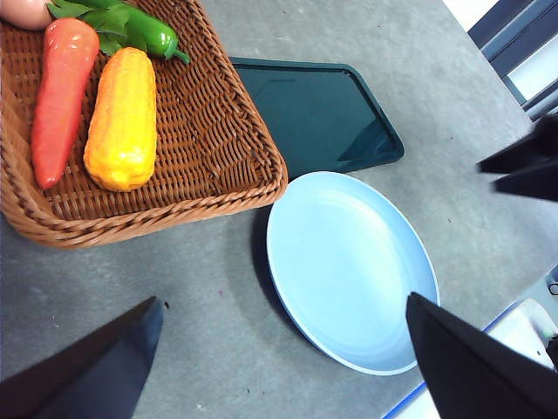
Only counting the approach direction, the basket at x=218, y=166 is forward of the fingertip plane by 9 in.
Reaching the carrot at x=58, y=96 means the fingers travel 6 in to the left, 2 in up and 7 in forward.
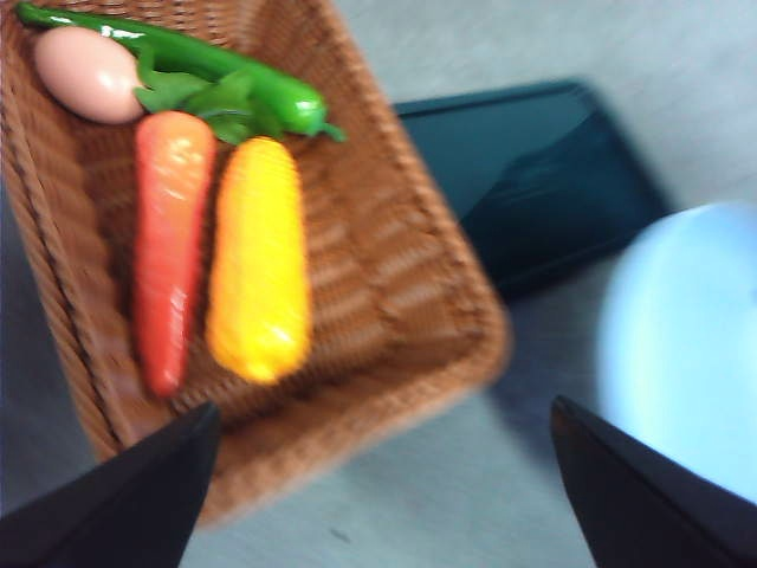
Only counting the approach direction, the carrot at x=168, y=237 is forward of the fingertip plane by 6 in.
